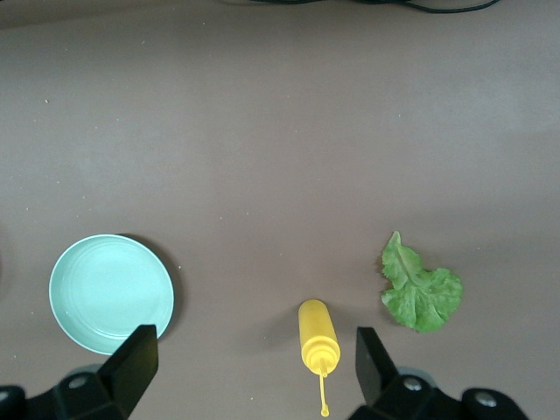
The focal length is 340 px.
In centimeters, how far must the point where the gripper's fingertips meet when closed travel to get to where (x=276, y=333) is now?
41.8

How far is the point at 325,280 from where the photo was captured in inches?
21.45

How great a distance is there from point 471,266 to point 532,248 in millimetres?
100

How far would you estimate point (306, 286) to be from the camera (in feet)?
1.793

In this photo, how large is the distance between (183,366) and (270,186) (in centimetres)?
33.6

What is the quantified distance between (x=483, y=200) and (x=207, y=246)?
1.442ft

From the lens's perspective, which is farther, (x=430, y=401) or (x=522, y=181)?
(x=522, y=181)

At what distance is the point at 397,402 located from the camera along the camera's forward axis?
3.78 inches

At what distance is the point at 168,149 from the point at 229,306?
0.270 m

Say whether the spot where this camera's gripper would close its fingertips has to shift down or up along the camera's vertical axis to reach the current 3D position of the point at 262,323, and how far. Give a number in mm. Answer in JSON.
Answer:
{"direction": "down", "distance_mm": 124}

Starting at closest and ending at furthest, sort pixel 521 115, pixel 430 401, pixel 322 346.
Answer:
pixel 430 401
pixel 322 346
pixel 521 115

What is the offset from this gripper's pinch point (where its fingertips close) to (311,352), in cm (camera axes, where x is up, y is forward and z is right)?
(-11.0, 24.4, 4.7)

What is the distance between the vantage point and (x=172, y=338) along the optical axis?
0.561m

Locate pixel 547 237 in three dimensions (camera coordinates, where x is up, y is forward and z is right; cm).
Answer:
(-4.1, 52.9, 41.9)

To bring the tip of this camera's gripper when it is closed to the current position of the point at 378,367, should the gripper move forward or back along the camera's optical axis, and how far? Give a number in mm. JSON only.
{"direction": "back", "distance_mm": 49}

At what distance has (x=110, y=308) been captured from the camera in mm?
550

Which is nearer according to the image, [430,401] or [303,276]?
[430,401]

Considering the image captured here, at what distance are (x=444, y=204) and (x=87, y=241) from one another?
559mm

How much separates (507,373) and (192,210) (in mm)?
582

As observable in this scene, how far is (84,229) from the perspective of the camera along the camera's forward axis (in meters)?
0.543

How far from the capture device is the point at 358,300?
0.548 m

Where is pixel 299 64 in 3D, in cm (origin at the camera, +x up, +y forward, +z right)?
(22.1, 50.7, 2.6)

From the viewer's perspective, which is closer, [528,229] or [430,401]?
[430,401]

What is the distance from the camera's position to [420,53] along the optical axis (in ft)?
1.646

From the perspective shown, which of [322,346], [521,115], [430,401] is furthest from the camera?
[521,115]

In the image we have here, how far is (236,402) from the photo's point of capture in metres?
0.573

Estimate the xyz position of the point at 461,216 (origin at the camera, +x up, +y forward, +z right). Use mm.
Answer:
(-8, 528, 281)
